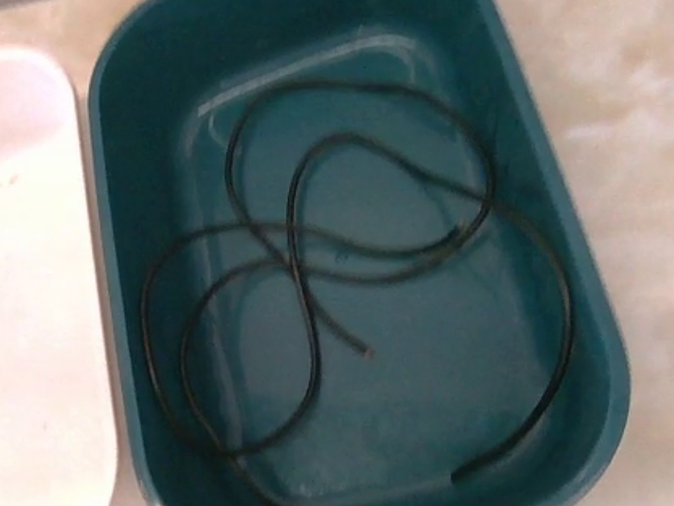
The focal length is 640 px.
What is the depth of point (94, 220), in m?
0.261
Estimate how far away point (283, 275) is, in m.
0.292
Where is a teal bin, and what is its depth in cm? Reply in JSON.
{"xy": [341, 4], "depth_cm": 29.0}
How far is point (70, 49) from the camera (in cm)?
37.5
